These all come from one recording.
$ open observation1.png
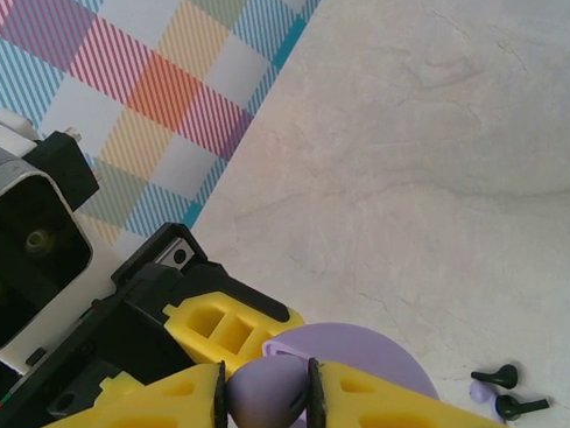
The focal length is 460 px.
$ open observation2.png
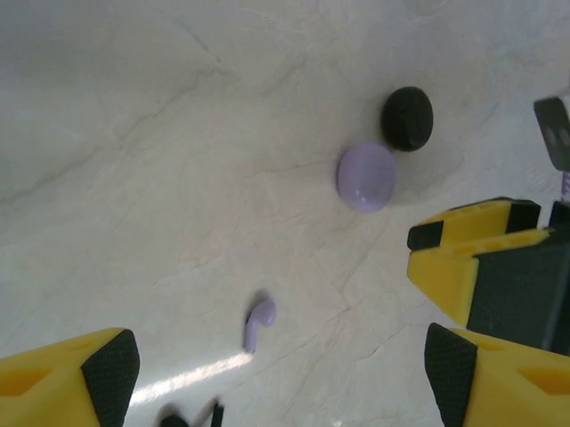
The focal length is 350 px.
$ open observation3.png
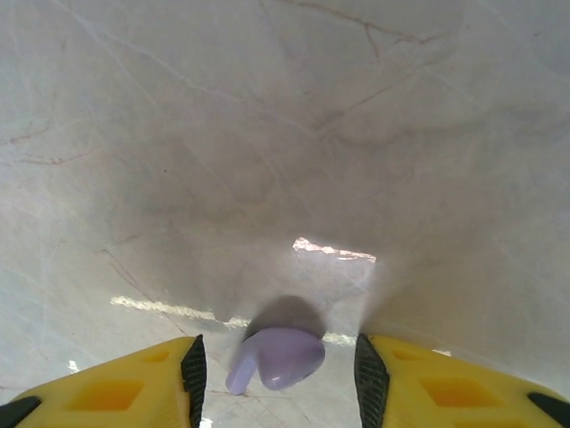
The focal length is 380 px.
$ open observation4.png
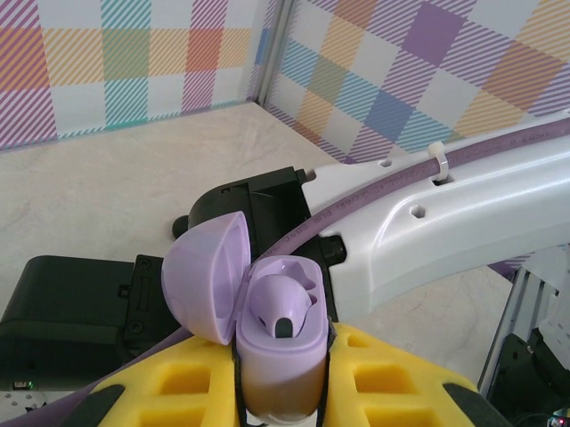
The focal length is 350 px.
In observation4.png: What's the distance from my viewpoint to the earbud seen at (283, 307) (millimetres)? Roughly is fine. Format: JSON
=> {"value_mm": 72}
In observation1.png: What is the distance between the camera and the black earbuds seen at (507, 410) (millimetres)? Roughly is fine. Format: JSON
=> {"value_mm": 313}
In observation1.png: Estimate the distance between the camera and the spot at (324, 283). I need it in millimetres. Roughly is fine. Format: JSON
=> {"value_mm": 478}
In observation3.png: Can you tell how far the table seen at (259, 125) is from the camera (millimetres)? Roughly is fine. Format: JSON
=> {"value_mm": 69}
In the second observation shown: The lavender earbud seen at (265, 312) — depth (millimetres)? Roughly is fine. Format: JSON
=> {"value_mm": 209}
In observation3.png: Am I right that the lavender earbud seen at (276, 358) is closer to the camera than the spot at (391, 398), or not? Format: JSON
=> {"value": false}
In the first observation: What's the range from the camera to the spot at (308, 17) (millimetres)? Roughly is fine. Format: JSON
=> {"value_mm": 755}
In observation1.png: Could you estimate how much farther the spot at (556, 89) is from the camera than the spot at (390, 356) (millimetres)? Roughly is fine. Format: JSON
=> {"value_mm": 276}
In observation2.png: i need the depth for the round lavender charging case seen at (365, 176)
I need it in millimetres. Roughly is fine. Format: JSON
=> {"value_mm": 243}
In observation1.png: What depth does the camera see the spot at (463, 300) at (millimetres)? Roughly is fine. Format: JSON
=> {"value_mm": 371}
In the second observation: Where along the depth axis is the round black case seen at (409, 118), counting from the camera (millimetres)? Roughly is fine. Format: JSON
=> {"value_mm": 258}
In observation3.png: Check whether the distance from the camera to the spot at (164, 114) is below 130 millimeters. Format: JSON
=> {"value": true}
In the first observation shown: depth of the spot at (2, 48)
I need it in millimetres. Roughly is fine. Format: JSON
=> {"value_mm": 544}
